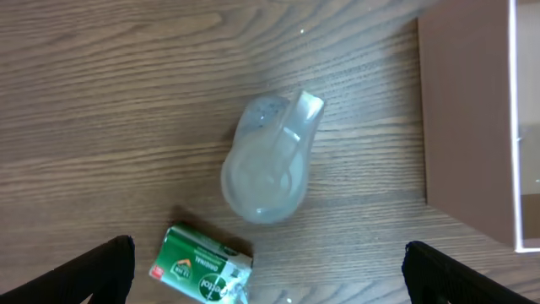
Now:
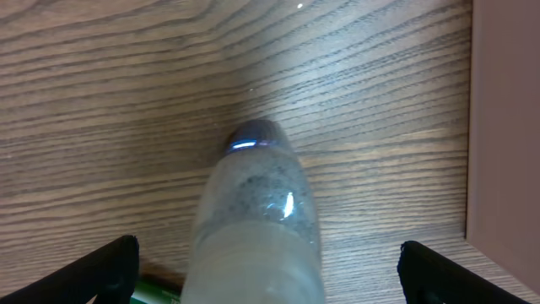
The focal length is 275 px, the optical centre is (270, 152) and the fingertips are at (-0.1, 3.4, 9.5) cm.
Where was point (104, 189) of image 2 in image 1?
[159, 152]
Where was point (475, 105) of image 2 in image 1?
[425, 101]
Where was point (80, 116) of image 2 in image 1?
[150, 99]
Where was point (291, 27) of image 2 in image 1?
[296, 45]
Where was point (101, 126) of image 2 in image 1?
[163, 107]
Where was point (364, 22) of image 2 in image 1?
[345, 42]
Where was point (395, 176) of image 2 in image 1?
[370, 150]
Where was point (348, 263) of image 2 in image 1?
[336, 220]
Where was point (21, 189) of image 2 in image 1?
[101, 150]
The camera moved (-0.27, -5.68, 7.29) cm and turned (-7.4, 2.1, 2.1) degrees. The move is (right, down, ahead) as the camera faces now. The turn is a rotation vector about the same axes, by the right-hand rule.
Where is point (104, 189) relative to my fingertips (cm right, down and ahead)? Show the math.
Match in image 1: (159, 152)
Lens distortion: small
With the camera's turn undone = (159, 152) rotated by (7.4, -2.1, -2.1) degrees = (146, 120)
Disparity in y = 120 − 189 = -69 px
Pixels from centre = 120 − 152 = -32 px
Depth = (focal length × move down − pixels from centre × move ahead) ÷ disparity = (275 × (-5.68) − (-32) × 7.29) ÷ (-69) = (-1562 − (-233.28)) ÷ (-69) = -1328.72 ÷ (-69) = 19.3 cm
Right of the camera = (x − centre x) × depth ÷ focal length = (104 − 270) × 19.3 ÷ 275 = -11.7 cm
Down from the camera = (y − centre y) × depth ÷ focal length = (189 − 152) × 19.3 ÷ 275 = 2.6 cm
Offset = (right, down, depth) − fingertips = (-11.7, 2.6, 19.3) − (-0.1, 3.4, 9.5) = (-11.6, -0.8, 9.8) cm
Between the fingers? no
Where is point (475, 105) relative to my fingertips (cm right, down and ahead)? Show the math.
Match in image 1: (425, 101)
Lens distortion: small
With the camera's turn undone = (425, 101) rotated by (7.4, -2.1, -2.1) degrees = (414, 59)
Disparity in x = 414 − 475 = -61 px
Pixels from centre = 414 − 270 = 144 px
Depth = (focal length × move right − pixels from centre × move ahead) ÷ disparity = (275 × (-0.27) − 144 × 7.29) ÷ (-61) = (-74.25 − 1049.76) ÷ (-61) = -1124.01 ÷ (-61) = 18.4 cm
Right of the camera ≈ 13.9 cm
Down from the camera ≈ -3.2 cm
Offset = (right, down, depth) − fingertips = (13.9, -3.2, 18.4) − (-0.1, 3.4, 9.5) = (14.0, -6.6, 8.9) cm
Between the fingers? no
